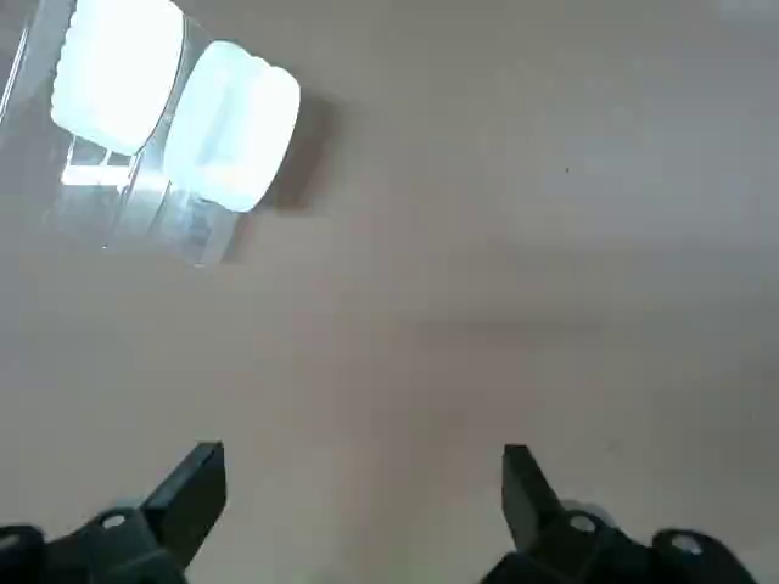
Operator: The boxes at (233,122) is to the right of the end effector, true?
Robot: No.
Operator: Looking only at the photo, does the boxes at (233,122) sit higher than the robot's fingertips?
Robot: Yes.
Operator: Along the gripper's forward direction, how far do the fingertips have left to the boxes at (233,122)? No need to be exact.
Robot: About 35 centimeters along the axis.
